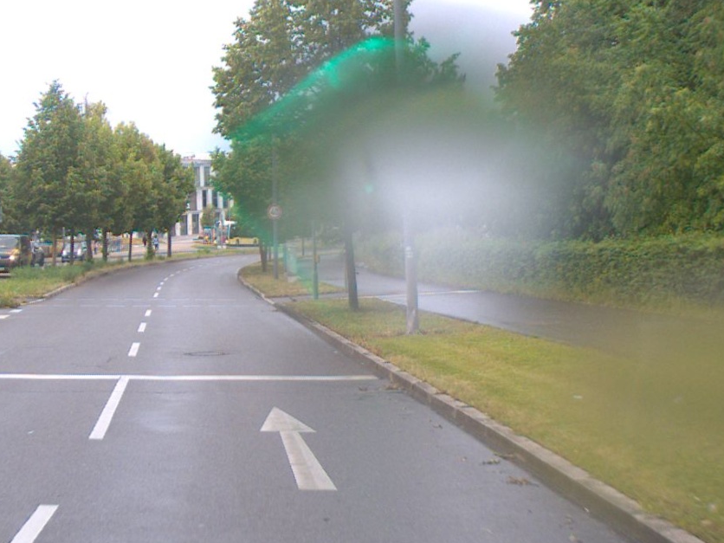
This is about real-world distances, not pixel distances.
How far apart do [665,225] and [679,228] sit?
1.58 metres

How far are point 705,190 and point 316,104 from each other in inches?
399

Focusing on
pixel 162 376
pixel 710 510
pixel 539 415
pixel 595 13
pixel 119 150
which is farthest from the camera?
pixel 119 150

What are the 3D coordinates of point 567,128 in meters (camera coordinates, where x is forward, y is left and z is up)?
(36.54, -5.28, 3.53)

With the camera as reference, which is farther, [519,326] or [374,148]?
[374,148]

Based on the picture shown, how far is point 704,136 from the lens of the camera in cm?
2662

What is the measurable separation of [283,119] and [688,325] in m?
12.8

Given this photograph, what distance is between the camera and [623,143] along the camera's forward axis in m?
29.4

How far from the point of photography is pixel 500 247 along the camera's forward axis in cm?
3990

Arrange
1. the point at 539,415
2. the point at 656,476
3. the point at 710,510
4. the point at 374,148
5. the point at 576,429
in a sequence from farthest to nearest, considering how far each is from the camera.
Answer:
the point at 374,148 → the point at 539,415 → the point at 576,429 → the point at 656,476 → the point at 710,510

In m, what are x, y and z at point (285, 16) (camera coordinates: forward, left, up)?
(29.62, 1.63, 5.17)

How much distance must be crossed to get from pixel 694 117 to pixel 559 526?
20850mm

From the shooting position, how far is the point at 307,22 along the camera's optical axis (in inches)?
1255

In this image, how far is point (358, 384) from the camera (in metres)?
15.4

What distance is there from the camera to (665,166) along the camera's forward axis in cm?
2693

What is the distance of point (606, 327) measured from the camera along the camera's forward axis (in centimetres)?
2051

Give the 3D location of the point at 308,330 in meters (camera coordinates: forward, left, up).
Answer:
(24.78, 0.95, -0.99)

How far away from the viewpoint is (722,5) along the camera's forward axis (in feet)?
99.7

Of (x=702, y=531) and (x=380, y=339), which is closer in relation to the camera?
(x=702, y=531)

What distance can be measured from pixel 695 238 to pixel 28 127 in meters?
41.1

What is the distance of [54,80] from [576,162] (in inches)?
1150

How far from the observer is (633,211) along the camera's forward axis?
29.7 m

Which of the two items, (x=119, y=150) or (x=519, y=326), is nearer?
(x=519, y=326)
